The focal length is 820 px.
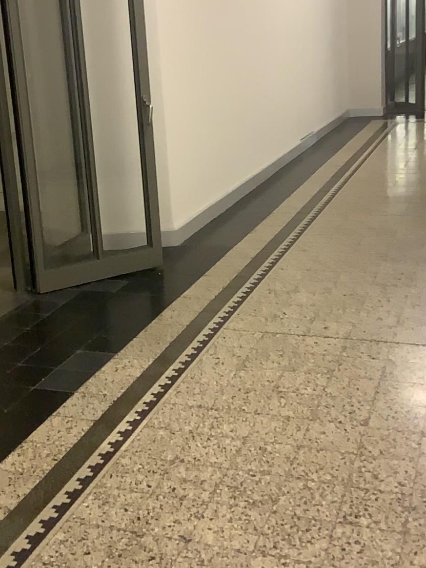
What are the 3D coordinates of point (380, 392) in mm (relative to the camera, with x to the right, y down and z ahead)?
(660, 426, 3314)

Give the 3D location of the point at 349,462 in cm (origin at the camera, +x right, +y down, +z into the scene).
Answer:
(46, 59, 284)

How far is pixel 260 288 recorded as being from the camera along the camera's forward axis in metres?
4.58

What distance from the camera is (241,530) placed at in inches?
98.8

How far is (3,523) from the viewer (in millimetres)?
2582

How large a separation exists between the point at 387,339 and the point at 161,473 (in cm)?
144

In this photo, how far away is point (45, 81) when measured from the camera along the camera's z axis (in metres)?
4.52

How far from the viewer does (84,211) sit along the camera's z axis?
4.78 metres

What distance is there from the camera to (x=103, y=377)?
358cm

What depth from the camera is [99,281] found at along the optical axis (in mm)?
4879

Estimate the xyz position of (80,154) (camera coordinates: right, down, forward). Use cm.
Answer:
(-77, -75, 468)

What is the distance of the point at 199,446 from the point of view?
3.00 meters

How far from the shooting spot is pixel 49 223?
4.66 meters
